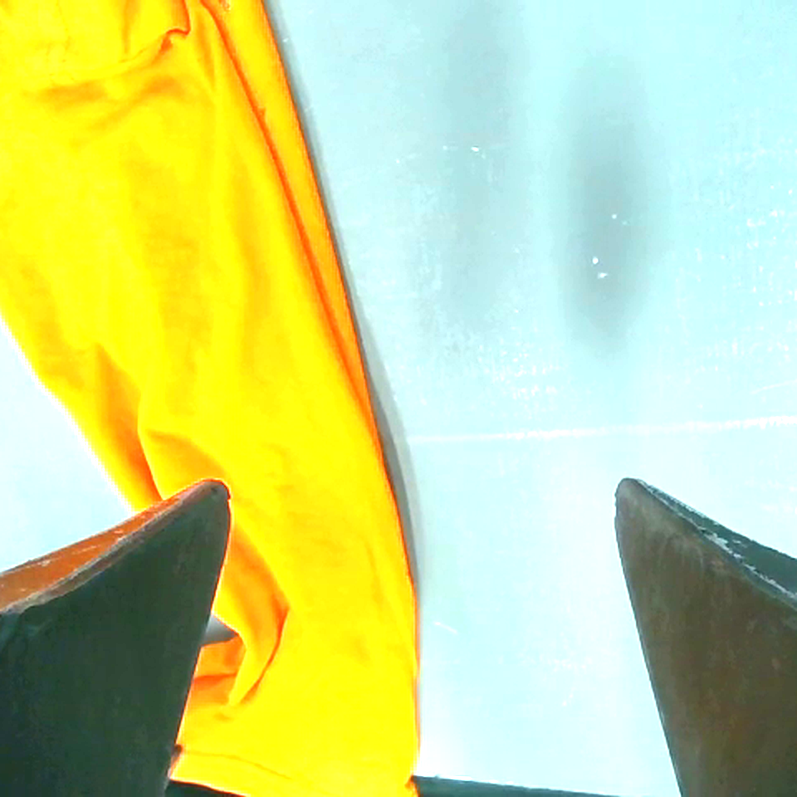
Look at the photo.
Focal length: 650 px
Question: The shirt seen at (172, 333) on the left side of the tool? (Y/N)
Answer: Y.

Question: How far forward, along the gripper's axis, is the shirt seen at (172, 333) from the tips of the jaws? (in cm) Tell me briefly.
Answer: Approximately 10.4 cm.

